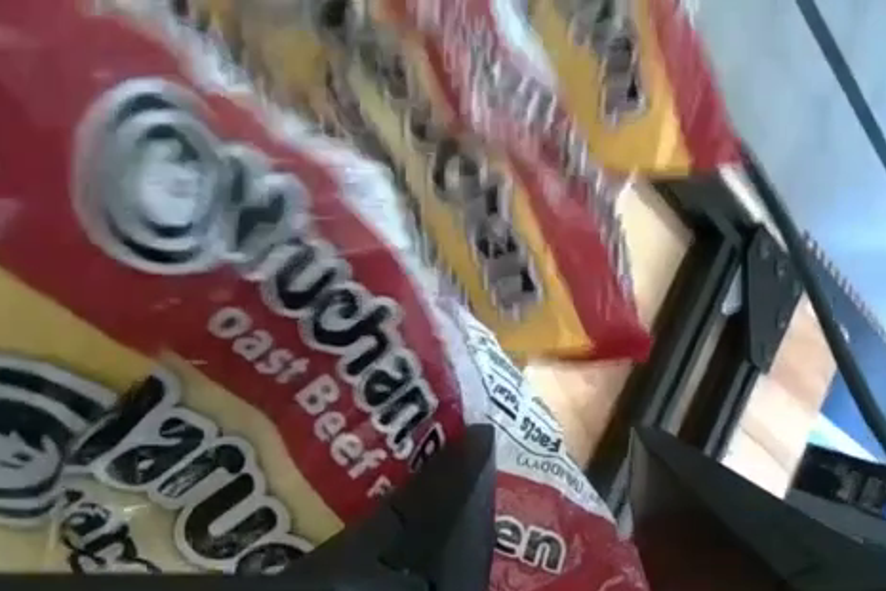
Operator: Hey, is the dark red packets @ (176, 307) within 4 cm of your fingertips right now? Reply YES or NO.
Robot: NO
